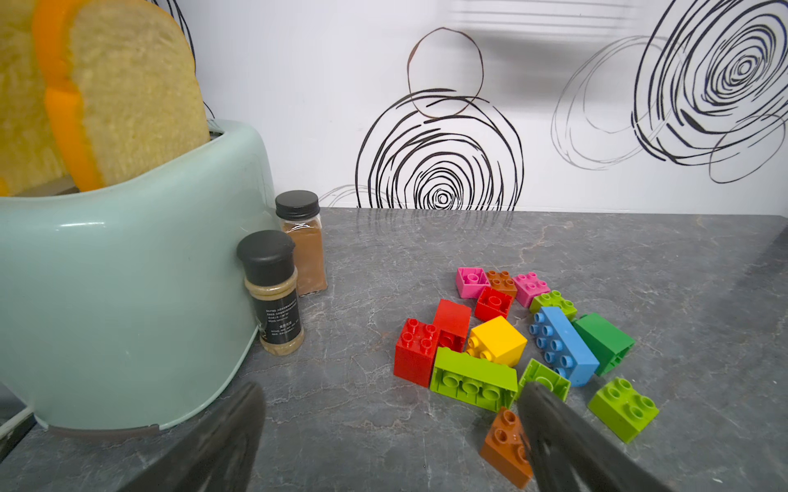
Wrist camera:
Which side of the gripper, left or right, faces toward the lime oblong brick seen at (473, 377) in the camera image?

right

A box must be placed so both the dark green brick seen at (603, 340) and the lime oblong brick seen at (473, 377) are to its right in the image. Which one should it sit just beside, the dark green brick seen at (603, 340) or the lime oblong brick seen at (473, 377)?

the lime oblong brick

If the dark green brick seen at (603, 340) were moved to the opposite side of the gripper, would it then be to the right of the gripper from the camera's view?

no

